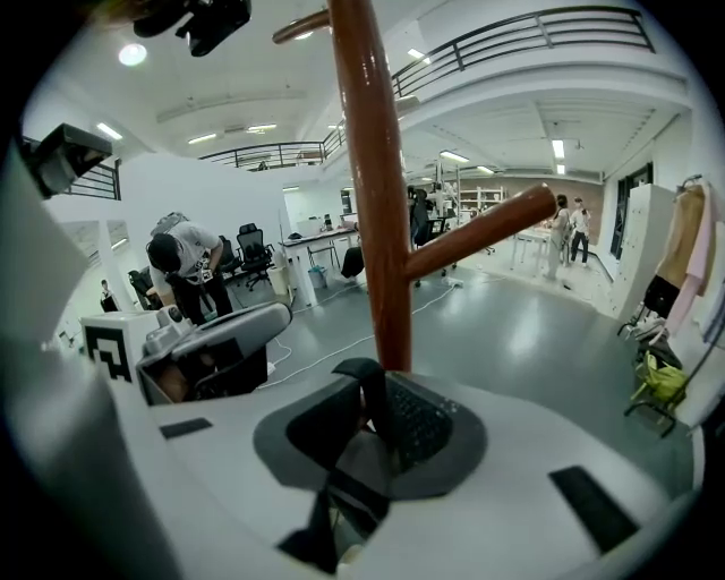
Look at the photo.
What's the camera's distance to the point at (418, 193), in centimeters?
213.8 centimeters
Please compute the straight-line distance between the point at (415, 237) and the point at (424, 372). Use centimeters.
176.0 centimeters
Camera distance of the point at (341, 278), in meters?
2.919 meters
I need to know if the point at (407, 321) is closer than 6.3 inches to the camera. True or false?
True
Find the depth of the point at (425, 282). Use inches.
94.4 inches
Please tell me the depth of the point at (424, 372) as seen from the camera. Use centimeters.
105.5 centimeters
